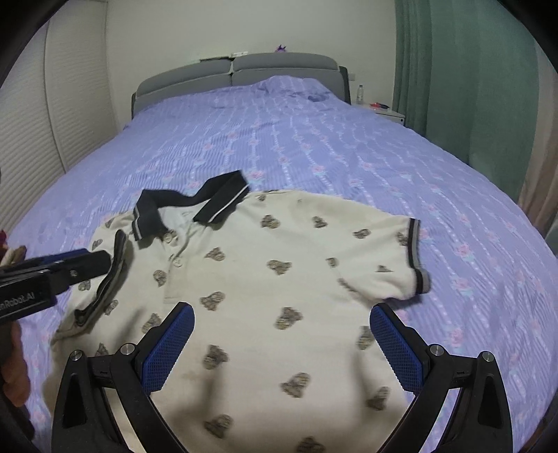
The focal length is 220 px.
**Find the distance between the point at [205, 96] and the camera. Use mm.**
1125 millimetres.

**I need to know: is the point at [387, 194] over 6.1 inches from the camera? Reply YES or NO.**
YES

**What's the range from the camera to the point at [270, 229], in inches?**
Approximately 9.3 inches.

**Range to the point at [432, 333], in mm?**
147 millimetres, roughly.

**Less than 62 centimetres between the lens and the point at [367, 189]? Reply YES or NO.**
YES

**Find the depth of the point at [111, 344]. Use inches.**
I'd estimate 5.3 inches.

